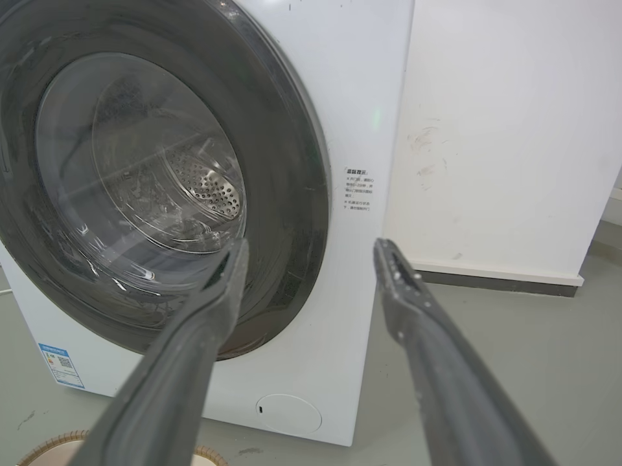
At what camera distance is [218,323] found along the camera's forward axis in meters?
0.08

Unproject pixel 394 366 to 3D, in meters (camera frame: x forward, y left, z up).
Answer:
(0.768, -0.198, -0.318)

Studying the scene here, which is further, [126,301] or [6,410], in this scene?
[6,410]

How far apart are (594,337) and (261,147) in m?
1.03

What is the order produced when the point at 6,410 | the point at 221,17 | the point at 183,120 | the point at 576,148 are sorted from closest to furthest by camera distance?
the point at 221,17 < the point at 183,120 < the point at 6,410 < the point at 576,148

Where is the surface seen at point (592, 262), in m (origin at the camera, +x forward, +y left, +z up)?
(1.167, -1.039, -0.109)

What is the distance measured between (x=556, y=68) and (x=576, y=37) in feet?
0.23

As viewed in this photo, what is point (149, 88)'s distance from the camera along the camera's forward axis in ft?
1.20

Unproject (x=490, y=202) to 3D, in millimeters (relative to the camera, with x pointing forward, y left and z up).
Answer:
(902, -503, 85)

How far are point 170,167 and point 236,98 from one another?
192 millimetres

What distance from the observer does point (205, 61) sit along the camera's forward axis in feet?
0.95

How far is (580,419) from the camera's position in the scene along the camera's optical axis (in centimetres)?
63.9

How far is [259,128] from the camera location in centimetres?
30.5

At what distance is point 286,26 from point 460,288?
3.177 feet

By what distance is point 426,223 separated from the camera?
97.5 cm

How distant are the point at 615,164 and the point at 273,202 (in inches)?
36.59

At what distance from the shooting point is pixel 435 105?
82.6 cm

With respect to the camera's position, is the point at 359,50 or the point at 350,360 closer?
the point at 359,50

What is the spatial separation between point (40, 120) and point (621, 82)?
1.12m

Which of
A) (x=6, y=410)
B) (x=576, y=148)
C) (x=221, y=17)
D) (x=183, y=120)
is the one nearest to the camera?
(x=221, y=17)

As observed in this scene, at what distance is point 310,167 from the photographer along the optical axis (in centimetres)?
30.0

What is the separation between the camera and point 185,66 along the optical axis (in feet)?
0.99

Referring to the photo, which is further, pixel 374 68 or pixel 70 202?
pixel 70 202
